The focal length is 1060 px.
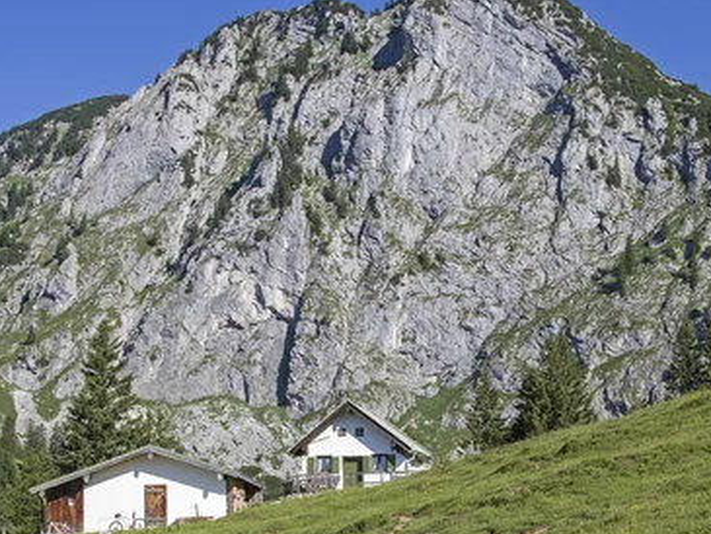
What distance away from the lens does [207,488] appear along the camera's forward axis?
75.1m

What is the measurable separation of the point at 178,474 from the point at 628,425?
3340 cm

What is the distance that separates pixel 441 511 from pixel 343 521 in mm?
6947

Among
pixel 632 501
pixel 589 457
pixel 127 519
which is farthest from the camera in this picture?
pixel 127 519

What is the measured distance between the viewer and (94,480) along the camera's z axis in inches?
2900

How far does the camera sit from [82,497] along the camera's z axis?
73.4 meters

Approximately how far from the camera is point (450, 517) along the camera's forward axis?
43.4 m

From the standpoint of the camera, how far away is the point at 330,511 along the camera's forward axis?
57681 millimetres

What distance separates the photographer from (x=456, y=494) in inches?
1954

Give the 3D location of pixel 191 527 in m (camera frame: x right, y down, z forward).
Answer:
(-9.66, 15.36, 62.15)

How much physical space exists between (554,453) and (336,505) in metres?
12.9

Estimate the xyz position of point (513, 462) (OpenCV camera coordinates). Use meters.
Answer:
(8.35, 10.37, 55.71)

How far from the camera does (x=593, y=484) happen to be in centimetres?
4287

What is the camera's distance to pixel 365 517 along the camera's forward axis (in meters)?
49.5

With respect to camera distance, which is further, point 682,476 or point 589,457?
point 589,457

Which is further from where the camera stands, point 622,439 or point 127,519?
point 127,519

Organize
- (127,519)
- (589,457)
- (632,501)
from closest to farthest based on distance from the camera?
(632,501) < (589,457) < (127,519)

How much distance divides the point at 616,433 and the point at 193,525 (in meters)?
25.7

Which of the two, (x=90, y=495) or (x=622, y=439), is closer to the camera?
(x=622, y=439)

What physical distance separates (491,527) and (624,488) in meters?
5.92

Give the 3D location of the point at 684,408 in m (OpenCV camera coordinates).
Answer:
(18.15, 7.80, 58.07)

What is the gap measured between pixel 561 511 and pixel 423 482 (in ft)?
68.0

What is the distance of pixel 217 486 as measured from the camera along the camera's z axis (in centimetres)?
7543
